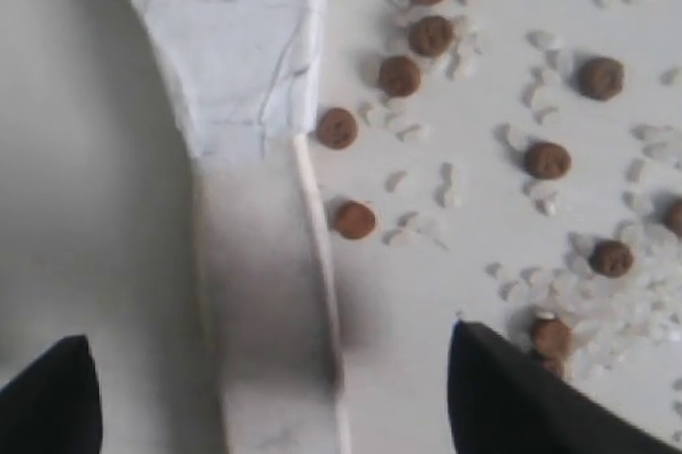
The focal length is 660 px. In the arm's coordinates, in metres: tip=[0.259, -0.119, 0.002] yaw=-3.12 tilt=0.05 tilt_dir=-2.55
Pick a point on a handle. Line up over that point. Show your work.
Handle: pixel (265, 272)
Going straight down, the gripper lands at: (272, 365)
Offset right in the image ≈ -0.002 m
Offset up in the image ≈ 0.018 m
Image right, in the arm's axes = (cos(yaw), sin(yaw)) = (cos(-3.12), sin(-3.12)) = (-1.000, -0.022)
Image up, in the arm's axes = (-sin(yaw), cos(yaw)) = (0.022, -1.000)
Move = offset right × image right + offset up × image up = -0.002 × (-1.000, -0.022) + 0.018 × (0.022, -1.000) = (0.002, -0.018) m
Target = tip + move = (0.259, -0.119) + (0.002, -0.018) = (0.261, -0.137) m
Length of the move = √(0.002² + (-0.018)²) = 0.018 m
Lined up already (within 0.02 m)? 0.018 < 0.02, so yes
